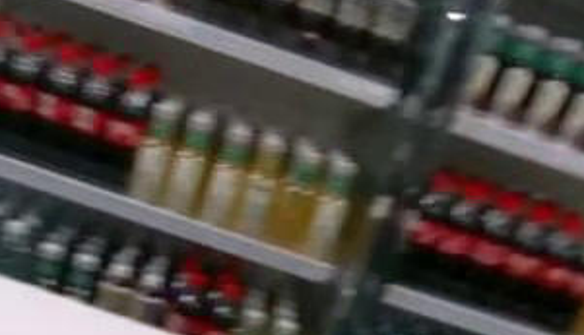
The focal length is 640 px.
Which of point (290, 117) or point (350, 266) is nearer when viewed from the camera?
point (350, 266)

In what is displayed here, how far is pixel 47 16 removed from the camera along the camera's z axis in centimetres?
145.2

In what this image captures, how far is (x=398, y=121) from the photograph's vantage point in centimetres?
119.2

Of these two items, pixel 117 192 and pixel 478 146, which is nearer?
pixel 117 192

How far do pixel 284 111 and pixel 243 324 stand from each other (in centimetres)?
51.6

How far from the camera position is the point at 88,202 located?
1175 millimetres

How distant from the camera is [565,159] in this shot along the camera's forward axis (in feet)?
4.131

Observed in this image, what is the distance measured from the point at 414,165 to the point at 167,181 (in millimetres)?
460

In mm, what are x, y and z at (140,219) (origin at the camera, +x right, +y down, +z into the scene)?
(-289, 100, 1188)

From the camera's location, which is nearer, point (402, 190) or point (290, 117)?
point (402, 190)

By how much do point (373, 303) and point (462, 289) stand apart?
236 mm

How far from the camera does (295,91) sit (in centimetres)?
150.6

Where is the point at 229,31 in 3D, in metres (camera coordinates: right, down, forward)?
(-0.118, -0.245, 1.196)

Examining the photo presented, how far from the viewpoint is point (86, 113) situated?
118.8cm

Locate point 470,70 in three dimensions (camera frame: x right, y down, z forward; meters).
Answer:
(0.299, -0.161, 1.150)

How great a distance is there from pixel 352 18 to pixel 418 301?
554mm

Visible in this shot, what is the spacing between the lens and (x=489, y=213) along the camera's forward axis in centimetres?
131.1

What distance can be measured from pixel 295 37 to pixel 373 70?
16.2 cm

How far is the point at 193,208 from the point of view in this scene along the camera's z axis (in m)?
1.232

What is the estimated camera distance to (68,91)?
1187mm

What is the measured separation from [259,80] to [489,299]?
2.269ft
